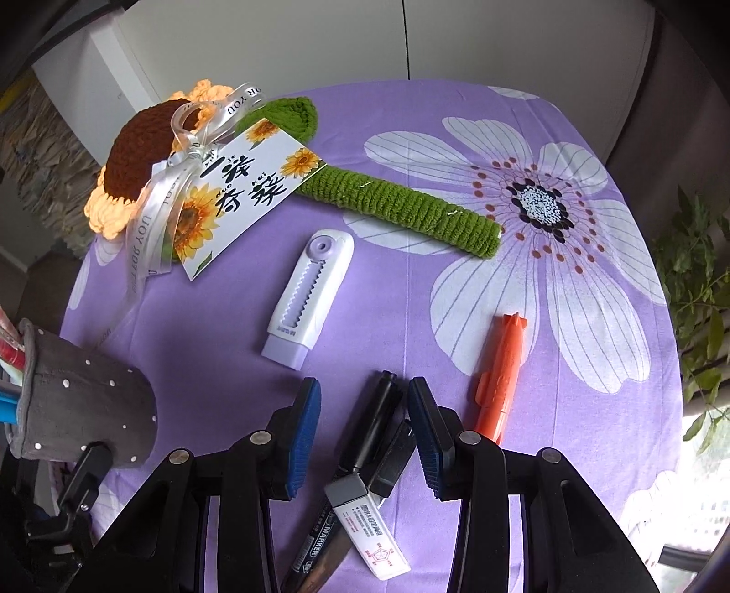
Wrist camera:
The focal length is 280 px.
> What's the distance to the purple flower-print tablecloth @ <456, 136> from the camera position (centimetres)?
~18.9 cm.
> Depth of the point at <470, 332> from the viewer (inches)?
~5.2 in.
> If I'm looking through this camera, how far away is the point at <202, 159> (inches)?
~6.2 in.
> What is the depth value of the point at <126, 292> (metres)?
~0.175 m.
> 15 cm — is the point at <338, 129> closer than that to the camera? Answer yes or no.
No.
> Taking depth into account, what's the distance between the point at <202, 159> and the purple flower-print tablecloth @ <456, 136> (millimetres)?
~199 mm.
